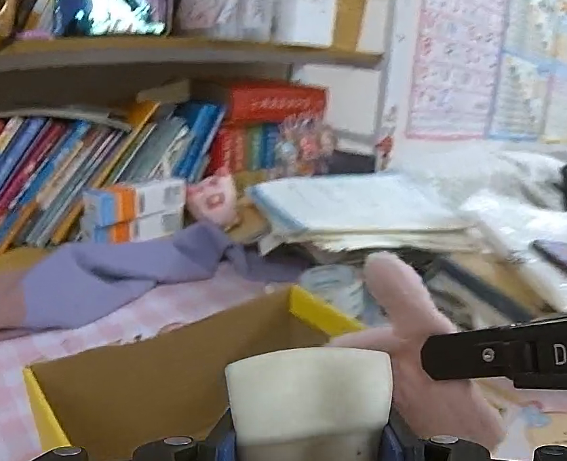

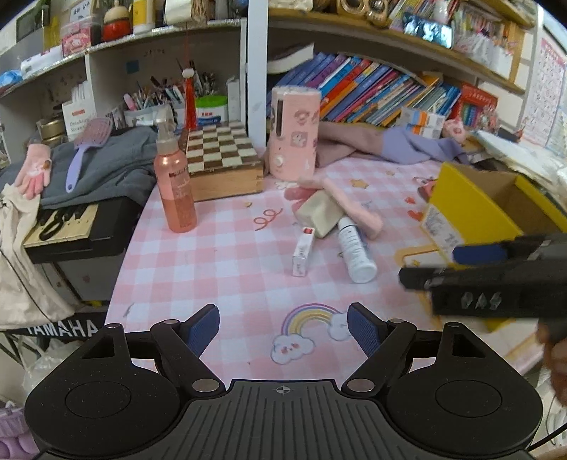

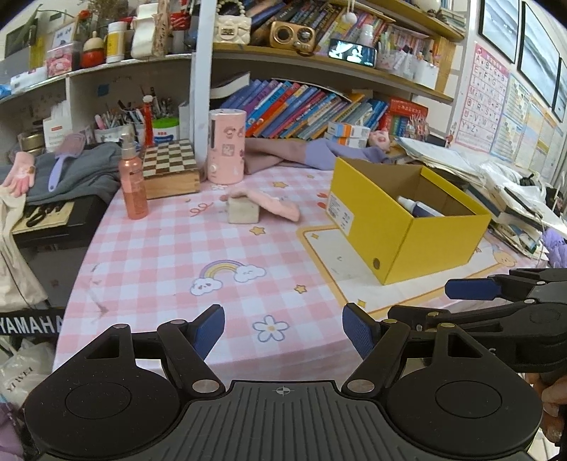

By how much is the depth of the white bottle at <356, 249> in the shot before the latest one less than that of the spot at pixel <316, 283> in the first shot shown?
32.1 cm
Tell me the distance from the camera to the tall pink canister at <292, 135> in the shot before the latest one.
approx. 41.2 cm
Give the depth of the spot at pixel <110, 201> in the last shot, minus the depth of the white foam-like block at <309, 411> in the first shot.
37.1 cm
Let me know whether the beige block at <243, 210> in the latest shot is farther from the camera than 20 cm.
yes
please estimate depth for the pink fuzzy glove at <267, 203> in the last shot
approx. 44.8 cm
